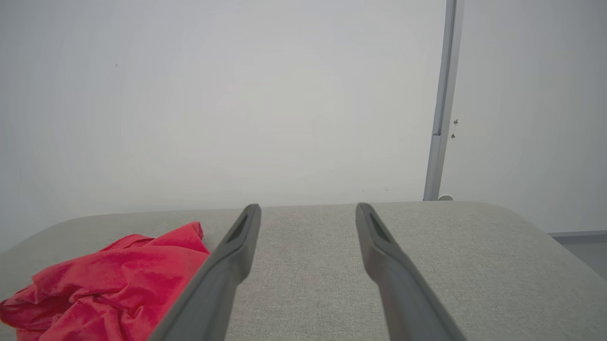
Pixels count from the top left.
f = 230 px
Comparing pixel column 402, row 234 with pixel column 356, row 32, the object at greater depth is pixel column 356, row 32.
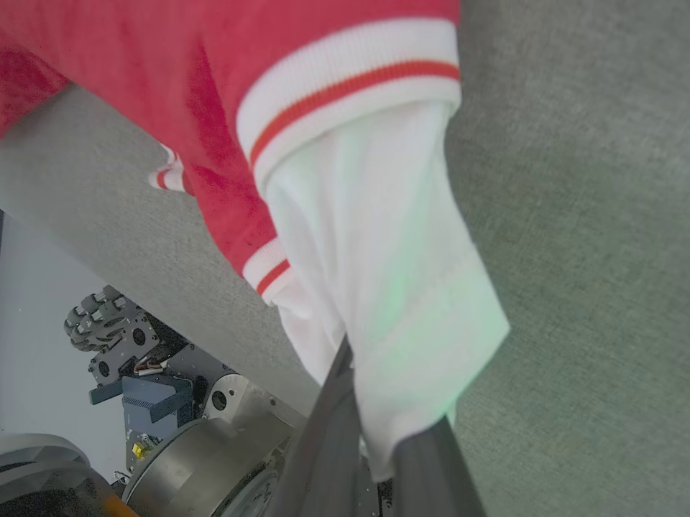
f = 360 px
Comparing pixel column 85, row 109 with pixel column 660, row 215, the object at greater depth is pixel column 85, row 109.
